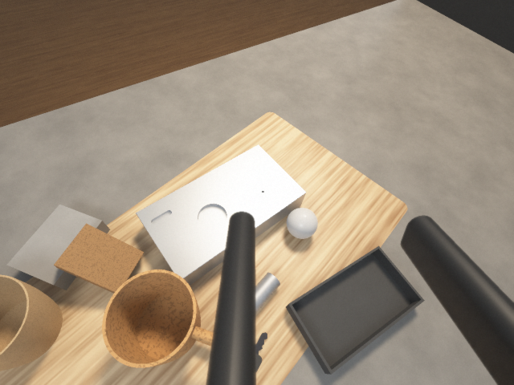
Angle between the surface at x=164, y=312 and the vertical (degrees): 90
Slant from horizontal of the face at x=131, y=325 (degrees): 86
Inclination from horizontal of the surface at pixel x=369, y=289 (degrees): 0
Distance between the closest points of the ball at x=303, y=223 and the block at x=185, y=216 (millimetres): 6
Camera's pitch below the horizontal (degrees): 58
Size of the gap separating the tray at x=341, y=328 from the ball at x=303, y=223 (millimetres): 55
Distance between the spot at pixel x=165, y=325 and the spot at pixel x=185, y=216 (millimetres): 125
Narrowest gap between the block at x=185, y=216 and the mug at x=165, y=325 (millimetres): 3
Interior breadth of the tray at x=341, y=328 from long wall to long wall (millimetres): 72
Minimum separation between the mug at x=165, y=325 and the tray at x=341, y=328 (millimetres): 77
